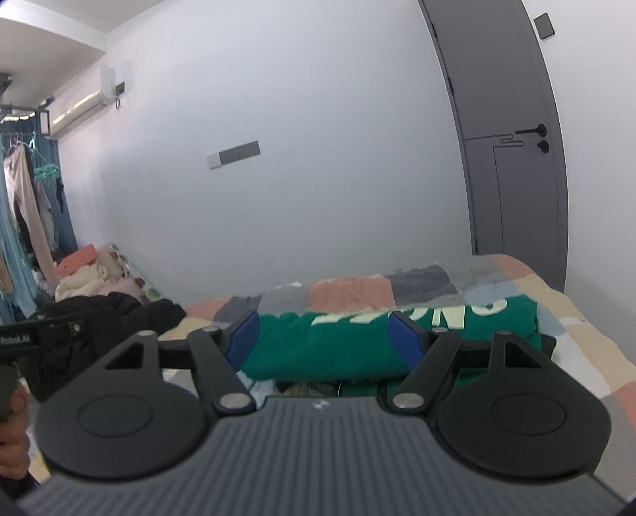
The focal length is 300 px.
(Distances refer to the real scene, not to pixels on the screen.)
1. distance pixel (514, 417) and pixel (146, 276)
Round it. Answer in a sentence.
Taking depth into account, pixel (514, 417) and pixel (146, 276) are 2.3 m apart.
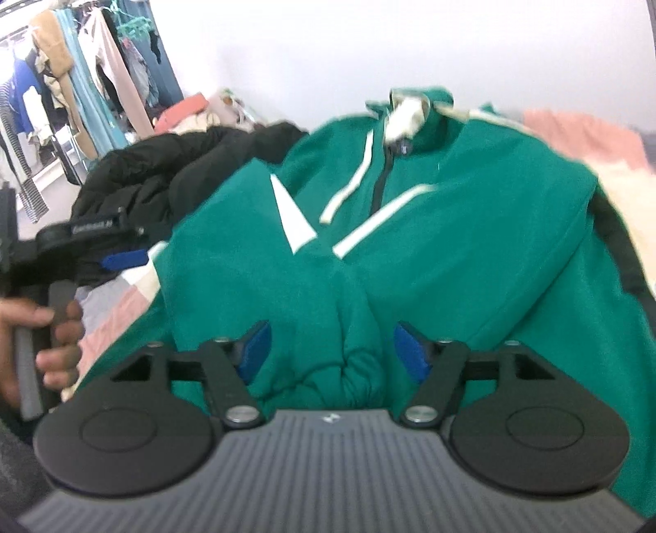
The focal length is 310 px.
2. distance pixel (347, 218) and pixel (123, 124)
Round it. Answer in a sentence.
Taking depth into account, pixel (347, 218) and pixel (123, 124) are 1.5 m apart.
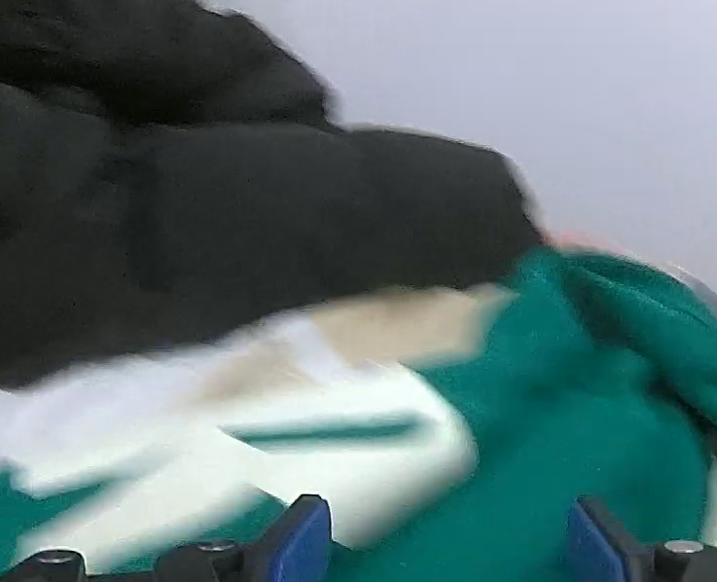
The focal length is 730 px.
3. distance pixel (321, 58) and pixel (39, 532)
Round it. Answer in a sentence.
Taking depth into account, pixel (321, 58) and pixel (39, 532) are 1.4 m apart.
